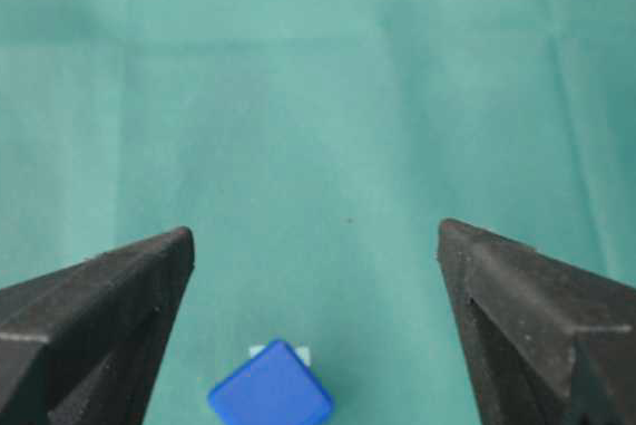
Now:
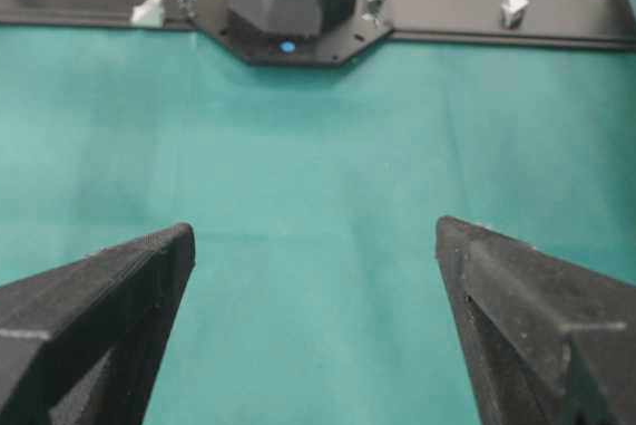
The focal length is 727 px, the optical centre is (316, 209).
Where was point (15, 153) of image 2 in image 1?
out of view
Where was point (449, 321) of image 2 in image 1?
[530, 138]
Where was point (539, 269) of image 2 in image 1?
on the gripper
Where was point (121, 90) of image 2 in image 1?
out of view
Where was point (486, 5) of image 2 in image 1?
out of view
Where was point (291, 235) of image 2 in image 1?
[301, 29]
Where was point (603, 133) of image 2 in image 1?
out of view
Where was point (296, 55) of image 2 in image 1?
out of view
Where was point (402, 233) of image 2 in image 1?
[459, 12]
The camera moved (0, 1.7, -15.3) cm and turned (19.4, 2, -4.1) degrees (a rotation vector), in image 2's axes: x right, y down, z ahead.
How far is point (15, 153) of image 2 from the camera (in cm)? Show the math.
Same point in image 1: out of view, so can't triangulate
Estimated depth ≈ 57.3 cm
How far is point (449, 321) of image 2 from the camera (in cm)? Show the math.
Same point in image 1: (530, 138)
Lens distortion: small
Corrected for the turn = (530, 138) rotated by (-19.4, -2, 4.1) degrees = (504, 402)
Parallax in y = 402 - 321 = 81 px
Pixels from centre = 402 - 209 = 193 px
Depth = (focal length * move down - pixels from centre * move ahead) / parallax = (727 * 1.7 - 193 * (-15.3)) / 81 = (1235.9 - (-2952.9)) / 81 = 4188.8 / 81 = 51.7 cm
